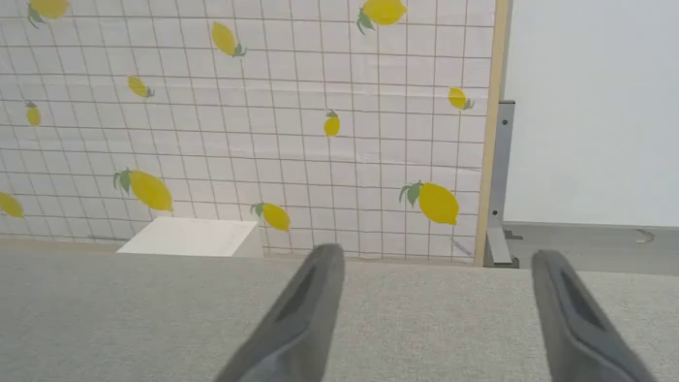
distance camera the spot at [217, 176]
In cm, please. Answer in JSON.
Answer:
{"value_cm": 102.2}
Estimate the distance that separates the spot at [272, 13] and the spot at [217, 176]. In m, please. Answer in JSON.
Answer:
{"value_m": 0.344}
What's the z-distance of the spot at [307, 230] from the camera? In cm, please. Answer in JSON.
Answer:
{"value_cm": 102.8}
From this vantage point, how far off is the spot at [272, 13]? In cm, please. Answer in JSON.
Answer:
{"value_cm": 86.8}
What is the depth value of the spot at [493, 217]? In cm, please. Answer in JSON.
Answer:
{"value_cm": 108.2}
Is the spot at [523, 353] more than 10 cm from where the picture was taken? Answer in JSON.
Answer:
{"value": true}
